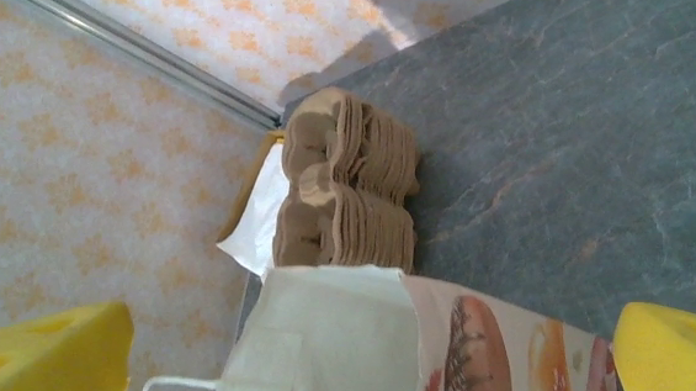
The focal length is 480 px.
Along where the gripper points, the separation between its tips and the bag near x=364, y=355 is 17.9 cm.
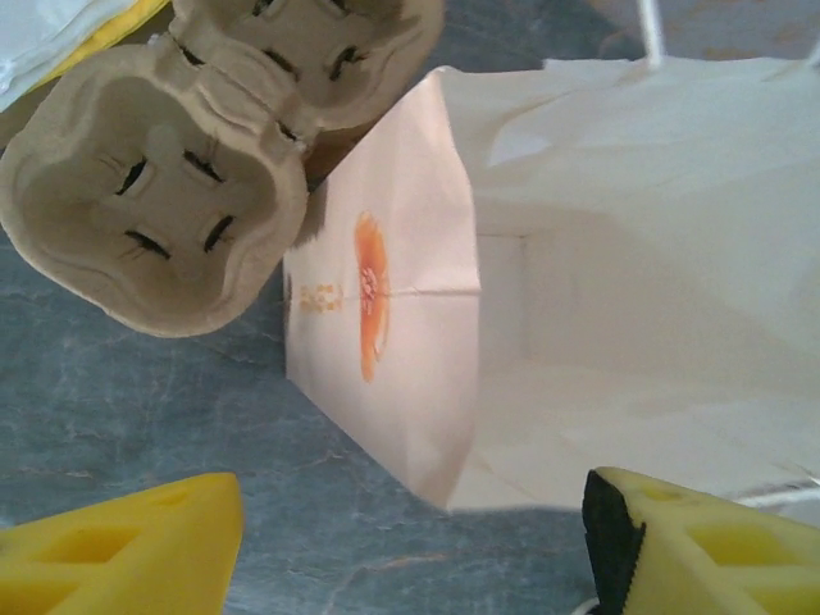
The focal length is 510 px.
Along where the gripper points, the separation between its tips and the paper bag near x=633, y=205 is 24.1 cm.
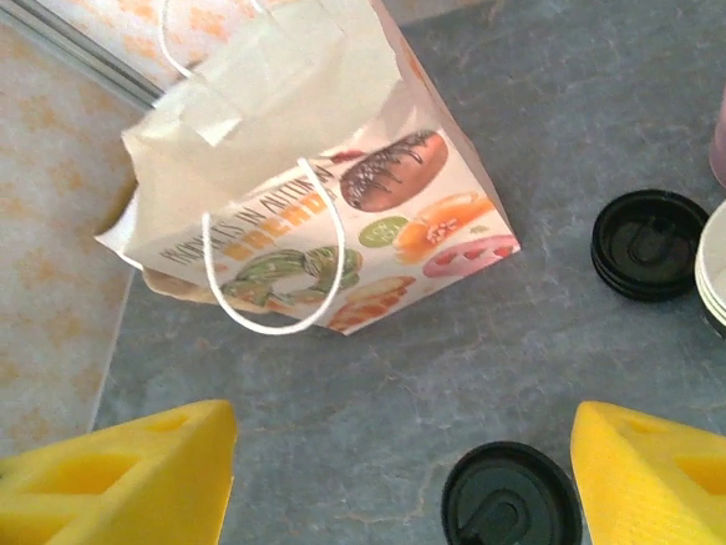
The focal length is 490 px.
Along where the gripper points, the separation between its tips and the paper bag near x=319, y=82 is 32.9 cm.
